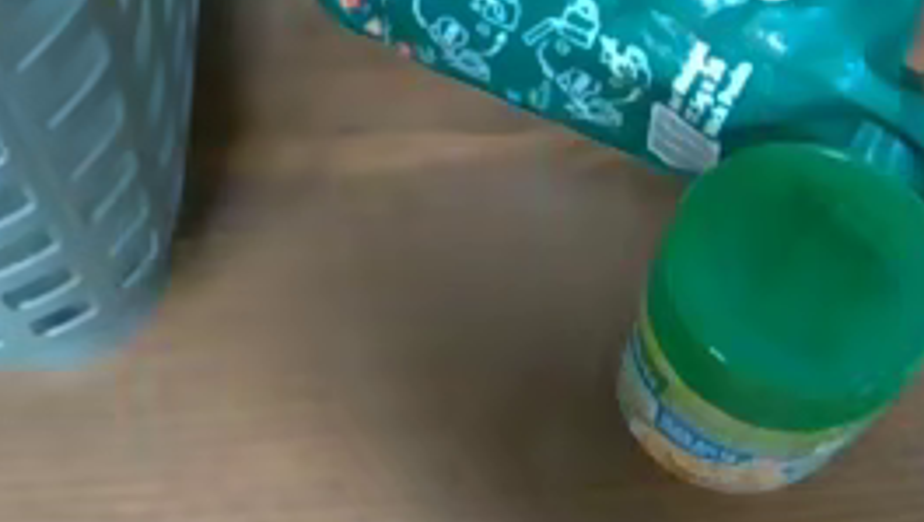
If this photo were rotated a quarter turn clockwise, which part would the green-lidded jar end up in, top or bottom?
bottom

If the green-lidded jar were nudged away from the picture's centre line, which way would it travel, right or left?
right

